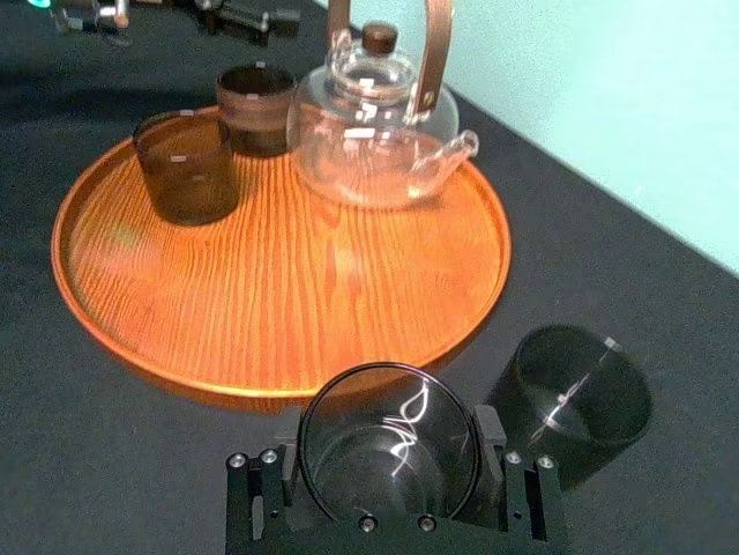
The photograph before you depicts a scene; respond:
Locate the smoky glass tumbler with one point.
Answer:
[390, 449]

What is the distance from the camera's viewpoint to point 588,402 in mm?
253

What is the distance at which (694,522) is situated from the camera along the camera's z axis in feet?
0.75

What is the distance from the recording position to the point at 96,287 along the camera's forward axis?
290 millimetres

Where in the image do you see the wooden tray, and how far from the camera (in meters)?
(290, 279), 0.313 meters

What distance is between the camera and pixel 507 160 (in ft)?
1.50

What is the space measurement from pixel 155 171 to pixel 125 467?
0.19 m

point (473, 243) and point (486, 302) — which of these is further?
point (473, 243)

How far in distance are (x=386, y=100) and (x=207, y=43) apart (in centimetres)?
39.4

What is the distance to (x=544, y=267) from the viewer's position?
0.35 metres

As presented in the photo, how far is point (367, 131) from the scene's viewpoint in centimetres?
32.9

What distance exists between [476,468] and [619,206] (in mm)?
345

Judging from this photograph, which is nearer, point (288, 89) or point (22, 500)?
point (22, 500)

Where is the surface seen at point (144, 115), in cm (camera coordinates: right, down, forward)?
(-22.8, -17.0, 45.2)

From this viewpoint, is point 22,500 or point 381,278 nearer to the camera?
point 22,500

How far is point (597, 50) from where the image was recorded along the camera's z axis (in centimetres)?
40.8

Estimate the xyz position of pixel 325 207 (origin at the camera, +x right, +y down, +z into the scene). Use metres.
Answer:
(-0.039, -0.063, 0.372)

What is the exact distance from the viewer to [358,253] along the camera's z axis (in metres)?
0.34

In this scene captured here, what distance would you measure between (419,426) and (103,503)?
0.15 meters
